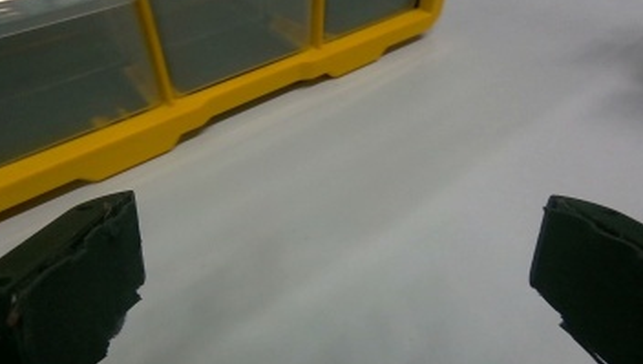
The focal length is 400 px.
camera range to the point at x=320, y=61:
296 millimeters.
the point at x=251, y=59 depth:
268 millimeters.
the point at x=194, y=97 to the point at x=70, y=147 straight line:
78 millimeters.
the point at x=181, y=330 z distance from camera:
167 millimeters.
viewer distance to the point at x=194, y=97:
249 millimeters.
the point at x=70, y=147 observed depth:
209 millimeters.
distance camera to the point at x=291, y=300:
181 millimeters.
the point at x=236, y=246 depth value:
200 millimeters.
